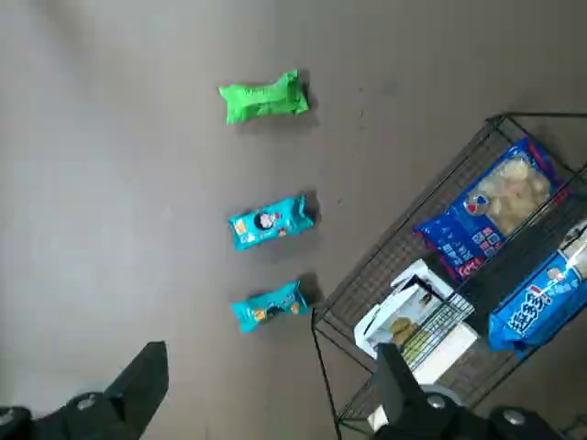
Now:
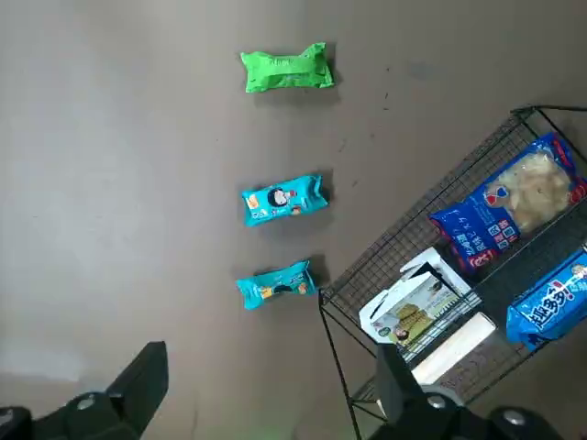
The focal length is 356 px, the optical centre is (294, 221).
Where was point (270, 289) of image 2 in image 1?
[263, 311]
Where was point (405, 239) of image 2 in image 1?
[393, 253]
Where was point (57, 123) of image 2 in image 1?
[52, 165]
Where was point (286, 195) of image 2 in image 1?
[272, 218]
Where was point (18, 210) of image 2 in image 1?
[20, 250]
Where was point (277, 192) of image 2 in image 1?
[263, 216]
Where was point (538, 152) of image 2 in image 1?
[515, 158]
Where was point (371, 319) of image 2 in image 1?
[365, 335]
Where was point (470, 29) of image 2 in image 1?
[436, 46]
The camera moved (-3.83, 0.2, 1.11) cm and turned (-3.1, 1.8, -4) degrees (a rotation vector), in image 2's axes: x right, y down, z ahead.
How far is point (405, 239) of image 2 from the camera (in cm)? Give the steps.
Same point in image 1: (393, 253)
Lens distortion: small
Corrected for the turn = (393, 253) rotated by (3.1, -1.8, 4) degrees = (379, 240)
Parallax in x = 379 - 405 = -26 px
Pixels from centre = 379 - 294 = 85 px
Depth = (focal length * move right - pixels from centre * move ahead) / parallax = (356 * (-3.83) - 85 * 1.11) / (-26) = (-1363.48 - 94.35) / (-26) = -1457.83 / (-26) = 56.1 cm
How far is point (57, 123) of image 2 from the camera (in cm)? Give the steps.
Same point in image 1: (52, 165)
Lens distortion: small
Corrected for the turn = (52, 165) rotated by (3.1, -1.8, 4) degrees = (38, 126)
Parallax in x = 38 - 57 = -19 px
Pixels from centre = 38 - 294 = -256 px
Depth = (focal length * move right - pixels from centre * move ahead) / parallax = (356 * (-3.83) - (-256) * 1.11) / (-19) = (-1363.48 - (-284.16)) / (-19) = -1079.32 / (-19) = 56.8 cm
